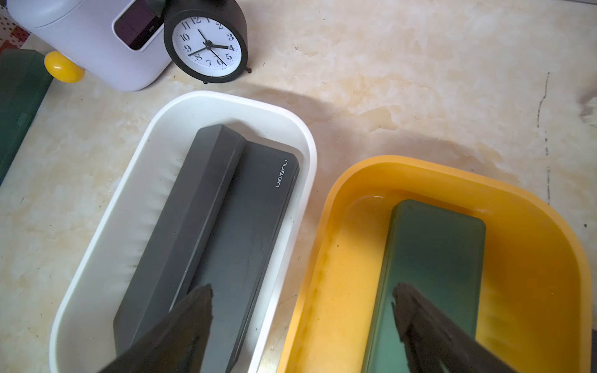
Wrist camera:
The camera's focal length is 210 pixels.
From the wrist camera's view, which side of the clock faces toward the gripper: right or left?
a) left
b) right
b) right
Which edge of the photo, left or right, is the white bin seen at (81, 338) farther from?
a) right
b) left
a) right
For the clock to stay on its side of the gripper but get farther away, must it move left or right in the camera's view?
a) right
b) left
b) left
